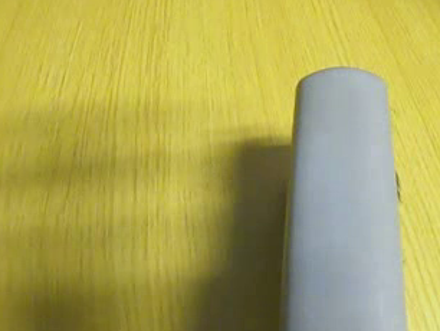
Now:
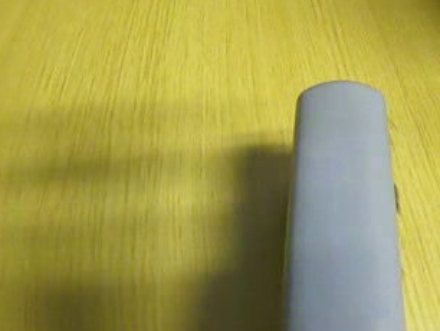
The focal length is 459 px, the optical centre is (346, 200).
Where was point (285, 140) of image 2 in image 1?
[284, 132]
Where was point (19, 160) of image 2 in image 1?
[18, 159]
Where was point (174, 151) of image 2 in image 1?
[178, 147]
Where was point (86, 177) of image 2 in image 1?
[90, 175]
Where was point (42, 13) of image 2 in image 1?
[35, 11]
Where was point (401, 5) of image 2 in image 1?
out of view
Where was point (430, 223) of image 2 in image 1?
[439, 213]
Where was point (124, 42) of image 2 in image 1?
[122, 38]
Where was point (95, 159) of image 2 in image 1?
[98, 155]
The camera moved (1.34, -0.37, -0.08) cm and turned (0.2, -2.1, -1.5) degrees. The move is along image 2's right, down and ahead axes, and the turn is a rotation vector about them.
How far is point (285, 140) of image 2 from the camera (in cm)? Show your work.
In image 1: (284, 132)
Lens distortion: too large to triangulate
Estimated depth ≈ 24.1 cm
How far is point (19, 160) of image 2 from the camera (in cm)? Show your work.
In image 1: (18, 159)
Lens distortion: too large to triangulate
Estimated depth ≈ 20.1 cm
